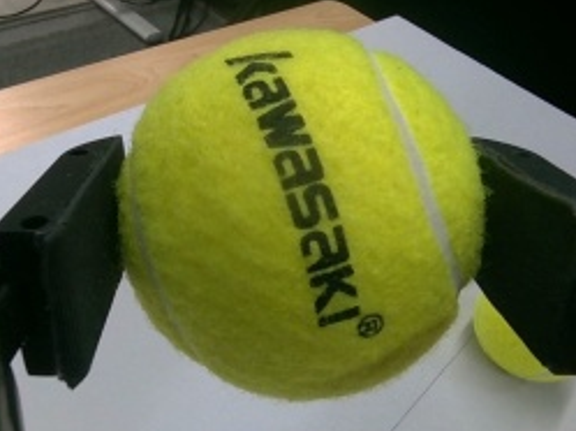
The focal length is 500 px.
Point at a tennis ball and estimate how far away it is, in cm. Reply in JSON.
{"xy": [299, 186], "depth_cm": 6.0}
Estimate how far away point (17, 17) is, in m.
1.83
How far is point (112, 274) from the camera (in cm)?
9.2
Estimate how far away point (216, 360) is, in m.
0.07
